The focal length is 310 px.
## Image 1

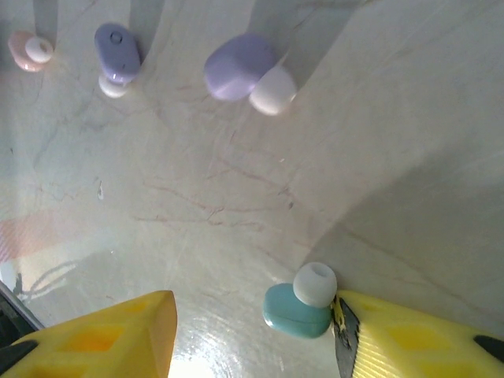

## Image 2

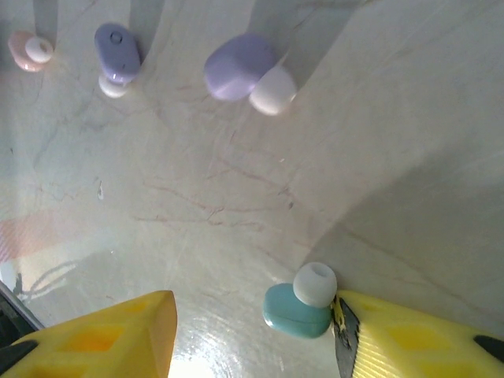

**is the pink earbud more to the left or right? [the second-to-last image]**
left

